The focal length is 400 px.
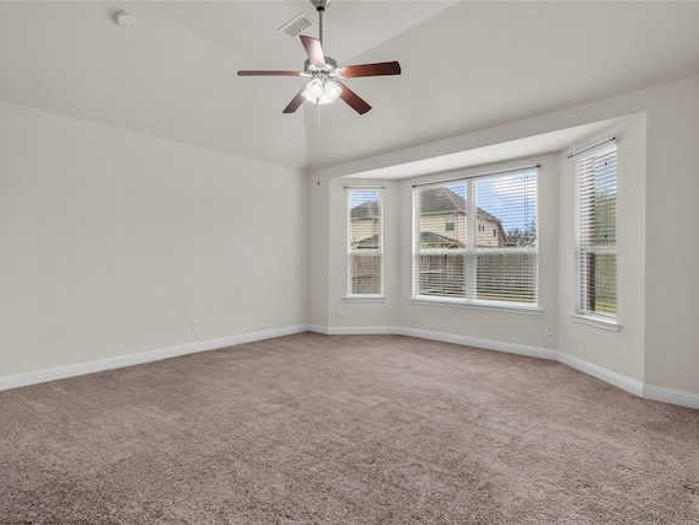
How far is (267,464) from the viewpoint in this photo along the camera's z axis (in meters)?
2.27

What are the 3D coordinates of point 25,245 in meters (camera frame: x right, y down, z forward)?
(-3.01, -0.16, 3.61)

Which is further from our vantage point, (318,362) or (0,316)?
(318,362)

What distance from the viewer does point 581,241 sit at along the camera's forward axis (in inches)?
170

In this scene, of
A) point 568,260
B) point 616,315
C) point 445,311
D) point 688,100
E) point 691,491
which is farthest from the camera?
point 445,311

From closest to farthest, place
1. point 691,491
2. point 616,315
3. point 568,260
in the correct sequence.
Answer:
point 691,491 < point 616,315 < point 568,260

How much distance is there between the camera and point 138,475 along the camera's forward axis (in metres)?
2.15

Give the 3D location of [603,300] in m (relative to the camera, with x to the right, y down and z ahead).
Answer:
(2.55, 0.38, 4.03)

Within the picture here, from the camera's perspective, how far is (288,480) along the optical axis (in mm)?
2111

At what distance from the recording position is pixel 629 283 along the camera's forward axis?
3.55 meters

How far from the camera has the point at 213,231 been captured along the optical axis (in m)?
5.13

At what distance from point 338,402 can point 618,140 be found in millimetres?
3467

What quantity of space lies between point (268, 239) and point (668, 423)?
15.8 feet

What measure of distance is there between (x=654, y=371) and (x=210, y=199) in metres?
4.98

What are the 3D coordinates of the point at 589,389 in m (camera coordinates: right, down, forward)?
(2.18, 1.15, 3.65)

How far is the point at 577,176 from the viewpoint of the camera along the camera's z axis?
170 inches

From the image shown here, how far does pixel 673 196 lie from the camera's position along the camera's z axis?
10.7 ft

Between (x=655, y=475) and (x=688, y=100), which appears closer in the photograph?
(x=655, y=475)

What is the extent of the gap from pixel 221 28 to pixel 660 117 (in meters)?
3.84

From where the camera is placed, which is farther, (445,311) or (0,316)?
(445,311)

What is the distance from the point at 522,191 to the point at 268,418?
13.2 feet

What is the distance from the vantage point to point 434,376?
13.1 ft

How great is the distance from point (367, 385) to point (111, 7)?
12.7ft
